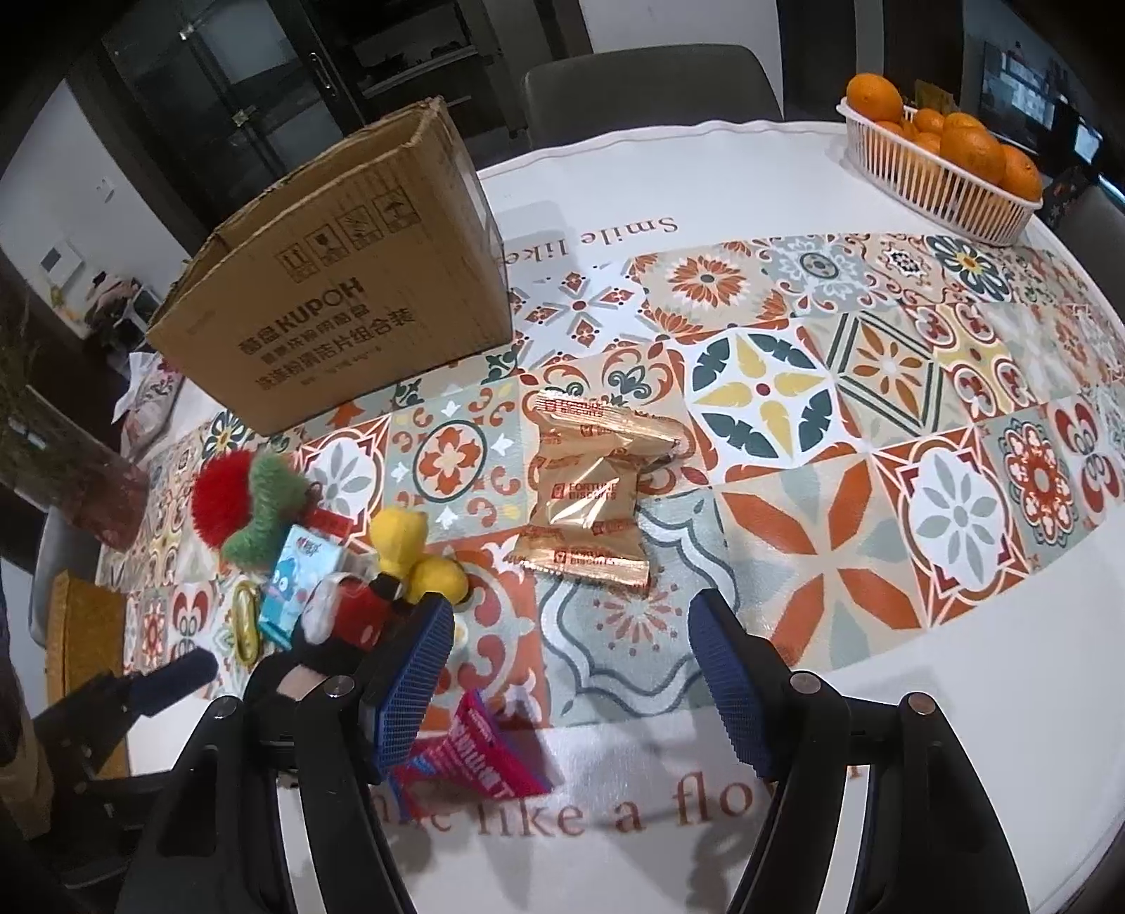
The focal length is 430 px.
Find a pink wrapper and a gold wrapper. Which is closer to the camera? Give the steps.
Pink wrapper: at (474, 760), depth ≈ 15.1 cm
Gold wrapper: at (595, 446), depth ≈ 18.3 cm
Depths: 15.1 < 18.3
Answer: pink wrapper
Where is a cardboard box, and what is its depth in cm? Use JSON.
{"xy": [361, 274], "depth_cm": 19.6}
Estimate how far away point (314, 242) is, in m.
0.17
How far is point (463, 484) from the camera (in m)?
0.23
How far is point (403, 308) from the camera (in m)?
0.23
